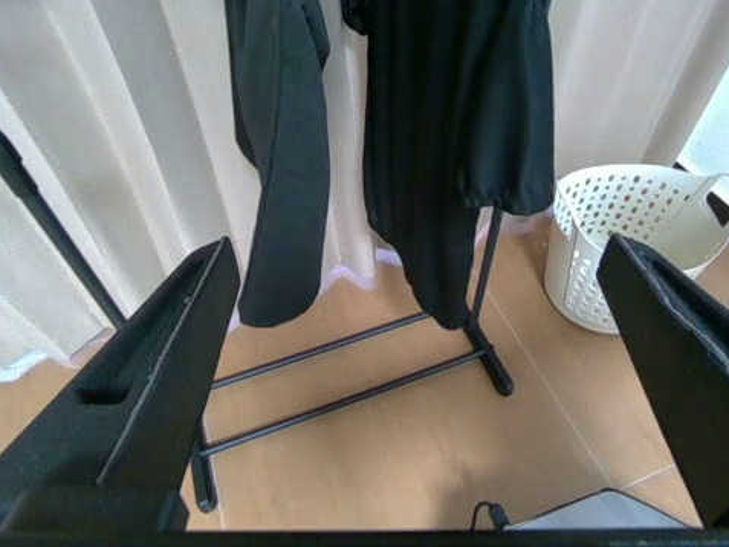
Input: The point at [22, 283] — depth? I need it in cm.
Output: 112.2 cm.
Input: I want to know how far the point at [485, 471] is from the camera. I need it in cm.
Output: 110.2 cm.
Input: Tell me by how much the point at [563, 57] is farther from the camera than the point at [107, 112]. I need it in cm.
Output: 16.4 cm.
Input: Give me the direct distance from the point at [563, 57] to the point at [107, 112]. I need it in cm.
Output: 93.3 cm.
